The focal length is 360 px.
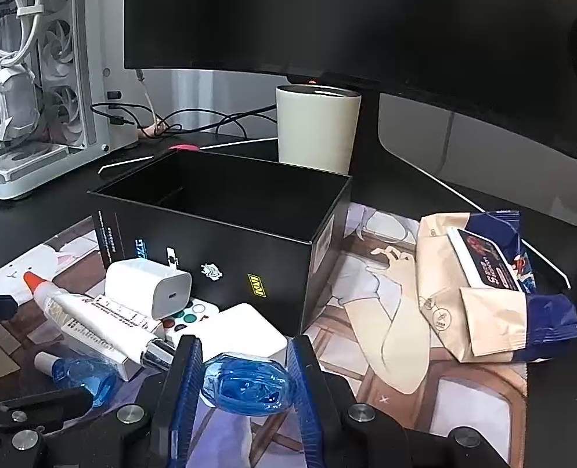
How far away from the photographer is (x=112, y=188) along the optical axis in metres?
0.258

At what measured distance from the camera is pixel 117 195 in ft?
0.869

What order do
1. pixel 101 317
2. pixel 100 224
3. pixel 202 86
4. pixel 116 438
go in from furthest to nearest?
pixel 202 86 > pixel 100 224 > pixel 101 317 > pixel 116 438

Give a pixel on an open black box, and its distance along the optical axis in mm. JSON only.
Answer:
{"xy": [223, 227], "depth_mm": 207}

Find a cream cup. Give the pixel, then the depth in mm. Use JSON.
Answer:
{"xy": [316, 134], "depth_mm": 323}

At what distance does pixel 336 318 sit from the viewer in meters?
0.247

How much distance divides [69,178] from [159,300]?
0.377m

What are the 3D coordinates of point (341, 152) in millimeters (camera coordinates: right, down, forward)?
(52, -80, 340)

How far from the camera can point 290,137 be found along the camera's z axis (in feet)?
1.103

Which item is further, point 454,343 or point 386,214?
point 386,214

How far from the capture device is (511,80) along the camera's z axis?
0.283 metres

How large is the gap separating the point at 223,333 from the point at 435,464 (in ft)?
0.495

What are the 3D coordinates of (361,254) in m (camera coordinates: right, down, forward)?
(0.067, 0.019, 0.322)

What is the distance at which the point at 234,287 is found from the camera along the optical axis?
226mm

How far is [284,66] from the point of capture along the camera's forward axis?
15.01 inches

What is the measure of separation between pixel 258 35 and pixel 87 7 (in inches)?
11.19

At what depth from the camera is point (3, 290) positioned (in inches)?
9.24

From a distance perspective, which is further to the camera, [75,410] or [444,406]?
[444,406]

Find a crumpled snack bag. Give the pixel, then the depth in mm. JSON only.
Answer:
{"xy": [484, 285], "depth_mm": 224}

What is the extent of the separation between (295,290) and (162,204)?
180mm

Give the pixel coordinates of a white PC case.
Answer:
[25, 65]
